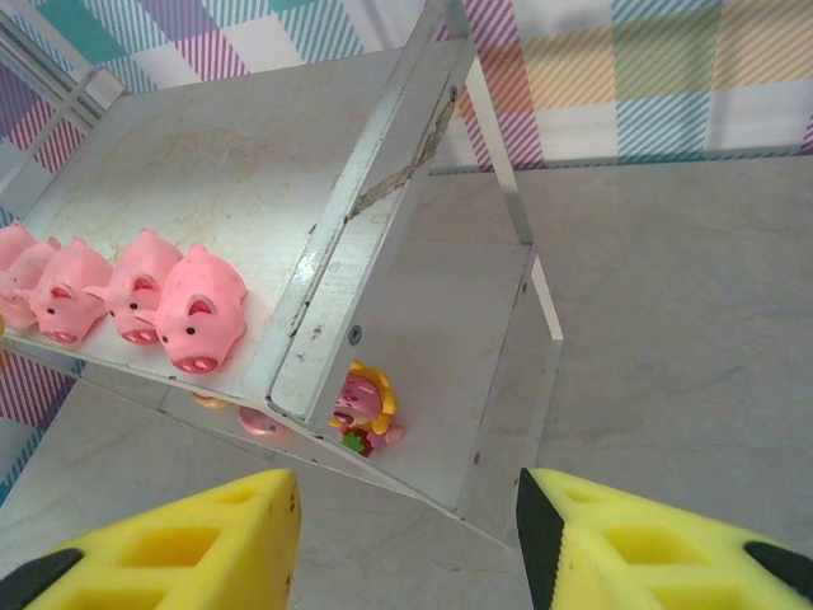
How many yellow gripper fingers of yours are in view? Two yellow fingers
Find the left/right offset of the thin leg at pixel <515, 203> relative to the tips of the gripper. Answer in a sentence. Laterally, the thin leg at pixel <515, 203> lies away from the gripper tips by 75 millimeters to the right.
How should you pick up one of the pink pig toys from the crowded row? Gently, without knocking its neighbours
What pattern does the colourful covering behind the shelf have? It has a checked pattern of plain and diagonally striped coloured squares.
